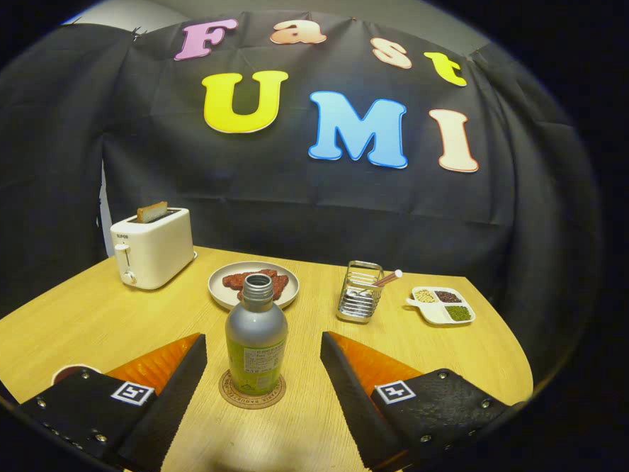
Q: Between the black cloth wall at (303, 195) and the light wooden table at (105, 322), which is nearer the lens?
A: The light wooden table.
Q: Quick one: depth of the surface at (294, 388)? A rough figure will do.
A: Approximately 25 cm.
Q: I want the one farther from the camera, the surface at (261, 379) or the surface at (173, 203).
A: The surface at (173, 203).
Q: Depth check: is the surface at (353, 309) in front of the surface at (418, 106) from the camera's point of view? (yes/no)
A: Yes.
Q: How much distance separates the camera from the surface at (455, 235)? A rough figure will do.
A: Approximately 69 cm.
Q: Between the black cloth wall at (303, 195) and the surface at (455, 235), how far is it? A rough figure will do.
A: Approximately 54 cm.
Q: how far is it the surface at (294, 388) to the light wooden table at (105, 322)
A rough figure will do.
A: Approximately 37 cm.
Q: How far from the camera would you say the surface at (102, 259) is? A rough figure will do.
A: Approximately 78 cm.
